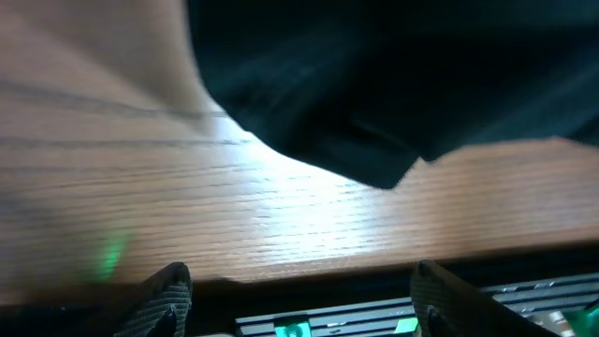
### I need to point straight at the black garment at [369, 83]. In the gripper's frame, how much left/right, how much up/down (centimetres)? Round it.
It's 2 centimeters to the right and 5 centimeters up.

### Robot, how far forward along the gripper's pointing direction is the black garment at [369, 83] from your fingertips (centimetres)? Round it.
That'd be 3 centimeters.

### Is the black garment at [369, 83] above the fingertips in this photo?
Yes.

